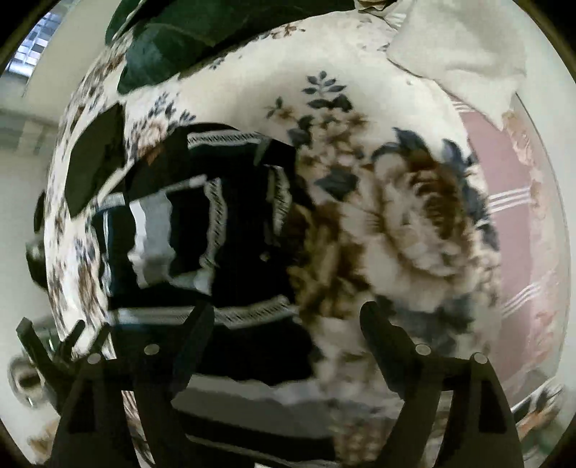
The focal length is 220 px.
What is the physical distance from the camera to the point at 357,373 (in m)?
0.248

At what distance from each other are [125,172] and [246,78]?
1.031 ft

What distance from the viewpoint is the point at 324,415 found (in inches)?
9.96

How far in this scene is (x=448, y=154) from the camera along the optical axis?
0.228 meters

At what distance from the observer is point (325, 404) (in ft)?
0.835

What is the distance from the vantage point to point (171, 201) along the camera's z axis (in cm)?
30.5

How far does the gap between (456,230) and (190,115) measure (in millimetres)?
466

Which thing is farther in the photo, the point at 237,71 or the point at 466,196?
the point at 237,71

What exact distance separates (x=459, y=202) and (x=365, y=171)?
138mm

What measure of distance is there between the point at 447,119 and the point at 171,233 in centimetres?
44.4

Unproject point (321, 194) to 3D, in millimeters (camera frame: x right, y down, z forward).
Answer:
(42, -60, 276)

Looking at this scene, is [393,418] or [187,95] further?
[187,95]

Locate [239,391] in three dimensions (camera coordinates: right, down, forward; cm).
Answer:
(-7.6, 23.3, 28.3)

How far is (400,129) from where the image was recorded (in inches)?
9.73

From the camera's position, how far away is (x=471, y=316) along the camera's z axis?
212mm

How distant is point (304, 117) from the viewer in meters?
0.282

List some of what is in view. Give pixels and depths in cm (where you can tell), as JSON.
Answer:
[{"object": "floral bedspread", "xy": [414, 223], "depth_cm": 24.6}, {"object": "dark green cloth", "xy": [169, 46]}, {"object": "white cloth", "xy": [464, 57]}, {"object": "pink striped cloth", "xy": [511, 201]}]
